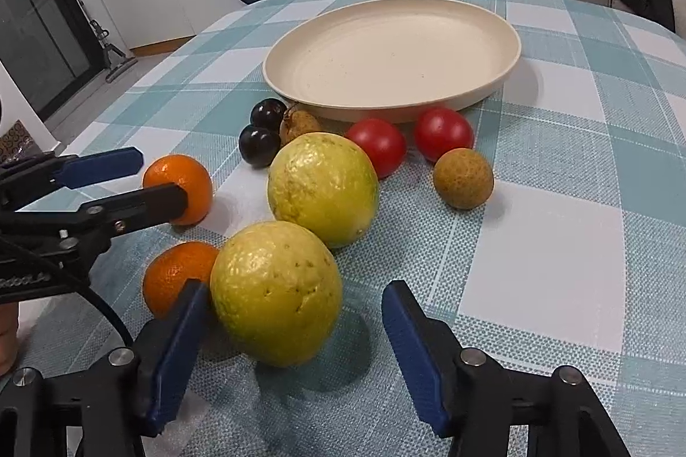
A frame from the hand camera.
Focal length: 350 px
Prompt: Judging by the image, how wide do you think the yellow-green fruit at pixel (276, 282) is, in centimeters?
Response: That'd be about 4.5 cm.

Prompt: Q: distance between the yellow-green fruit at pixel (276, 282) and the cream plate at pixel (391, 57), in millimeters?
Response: approx 243 mm

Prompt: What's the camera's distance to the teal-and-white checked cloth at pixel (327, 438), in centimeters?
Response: I'd say 11.1 cm.

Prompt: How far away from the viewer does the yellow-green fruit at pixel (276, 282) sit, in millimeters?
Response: The yellow-green fruit at pixel (276, 282) sits about 105 mm away.

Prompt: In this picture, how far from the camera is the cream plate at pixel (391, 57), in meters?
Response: Approximately 0.276 m.

